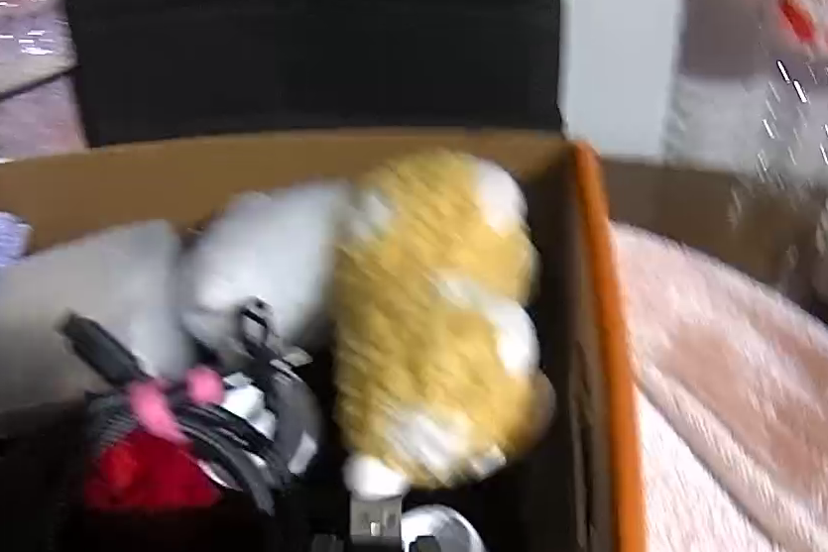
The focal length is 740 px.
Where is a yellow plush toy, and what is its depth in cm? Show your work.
Position in the image: (438, 355)
Edge pixels: (336, 332), (526, 312)
Size in the image = sqrt((526 - 336)**2 + (332 - 312)**2) = 191 px
Physical size ~ 5.0 cm
Depth = focal length * physical size / size in the image = 740 * 5.0 / 191 = 19.4 cm
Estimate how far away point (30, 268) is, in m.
0.24
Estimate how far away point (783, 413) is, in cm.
21.8
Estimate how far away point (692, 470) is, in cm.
22.2
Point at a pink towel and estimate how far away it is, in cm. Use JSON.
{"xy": [813, 506], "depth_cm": 19.5}
